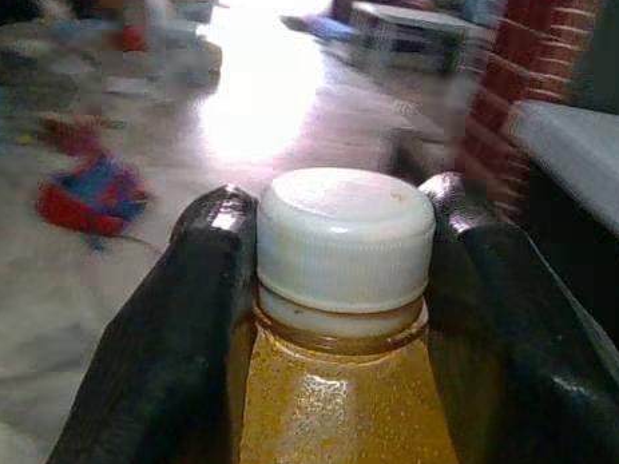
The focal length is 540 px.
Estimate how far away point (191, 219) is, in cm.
8.1
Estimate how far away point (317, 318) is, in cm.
8.0
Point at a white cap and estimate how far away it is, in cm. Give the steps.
Pixel: (345, 236)
Opposite edges: (258, 241), (431, 241)
Apparent span = 431 - 258 = 173 px
Physical span ≈ 2.6 cm
Depth = focal length · physical span / apparent span = 540 · 2.6 / 173 = 8.1 cm
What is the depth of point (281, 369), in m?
0.09
